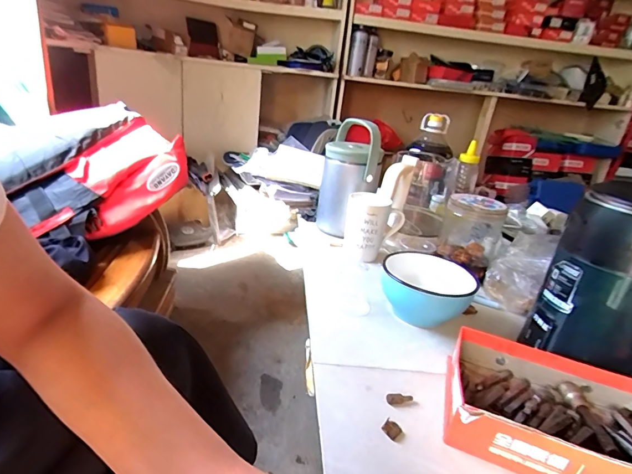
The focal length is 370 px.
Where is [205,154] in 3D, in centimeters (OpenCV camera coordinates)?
(-55.5, -40.9, 180.1)

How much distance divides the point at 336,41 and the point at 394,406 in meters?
1.951

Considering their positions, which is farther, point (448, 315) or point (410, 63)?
point (410, 63)

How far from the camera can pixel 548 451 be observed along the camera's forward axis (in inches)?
13.81

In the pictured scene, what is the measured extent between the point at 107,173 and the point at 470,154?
0.959 m

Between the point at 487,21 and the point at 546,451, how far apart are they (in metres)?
2.374

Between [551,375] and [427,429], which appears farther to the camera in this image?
[551,375]

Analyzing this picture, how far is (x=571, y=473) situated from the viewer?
1.156ft

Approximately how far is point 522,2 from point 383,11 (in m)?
0.841

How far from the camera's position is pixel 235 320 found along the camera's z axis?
4.036 ft

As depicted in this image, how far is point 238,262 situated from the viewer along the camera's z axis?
63.87 inches

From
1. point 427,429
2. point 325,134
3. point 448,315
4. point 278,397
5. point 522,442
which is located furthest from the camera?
point 325,134

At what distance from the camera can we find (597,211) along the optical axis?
45.8cm

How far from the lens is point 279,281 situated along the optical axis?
59.45 inches

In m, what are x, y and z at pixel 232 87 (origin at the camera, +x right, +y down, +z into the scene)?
(-0.416, -0.735, 1.797)

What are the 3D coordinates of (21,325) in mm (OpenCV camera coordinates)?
(-231, 70, 270)

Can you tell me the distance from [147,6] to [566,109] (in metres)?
2.385

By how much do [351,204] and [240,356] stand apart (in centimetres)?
60.5

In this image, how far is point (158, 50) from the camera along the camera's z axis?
1.666 m

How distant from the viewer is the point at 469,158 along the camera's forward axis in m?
1.044

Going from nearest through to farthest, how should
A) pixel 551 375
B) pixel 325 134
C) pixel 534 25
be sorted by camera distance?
pixel 551 375, pixel 325 134, pixel 534 25

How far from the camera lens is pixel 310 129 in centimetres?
196.0

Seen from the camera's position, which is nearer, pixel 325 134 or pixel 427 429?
pixel 427 429
